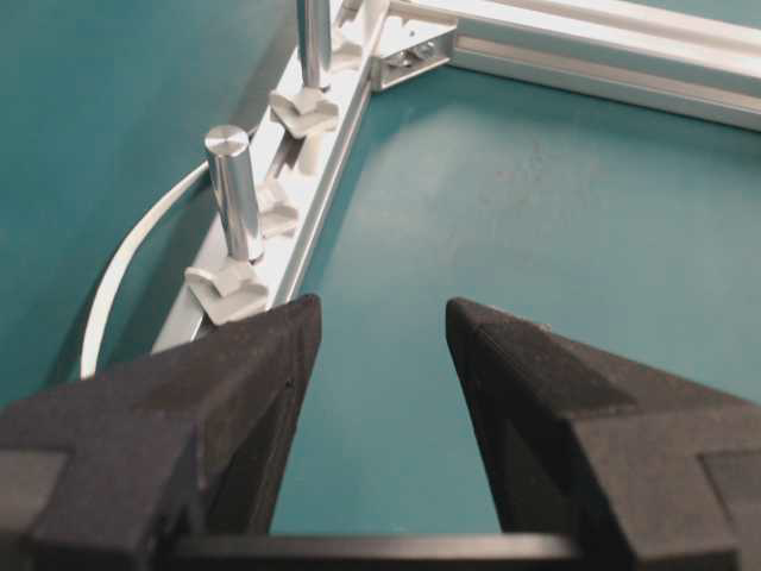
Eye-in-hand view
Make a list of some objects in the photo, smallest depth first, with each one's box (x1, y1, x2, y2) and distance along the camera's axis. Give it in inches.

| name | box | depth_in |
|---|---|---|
| metal cylindrical peg | [205, 125, 264, 261] | 8.1 |
| aluminum profile rail | [153, 0, 390, 351] | 9.7 |
| metal cylindrical peg | [296, 0, 332, 89] | 10.2 |
| white cable | [81, 162, 208, 378] | 10.4 |
| aluminum profile rail | [405, 0, 761, 131] | 12.4 |
| metal corner bracket | [153, 0, 761, 351] | 12.4 |

